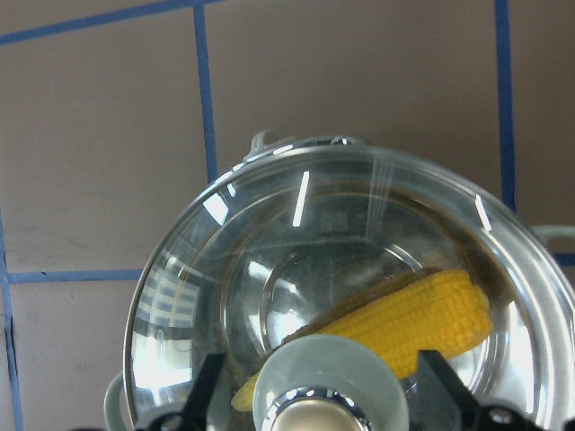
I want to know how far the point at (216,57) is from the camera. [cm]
35.9

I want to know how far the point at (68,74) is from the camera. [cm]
39.3

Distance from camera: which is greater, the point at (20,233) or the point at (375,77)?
point at (20,233)

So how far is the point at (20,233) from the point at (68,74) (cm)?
16.6

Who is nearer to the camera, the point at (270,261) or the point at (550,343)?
point at (550,343)

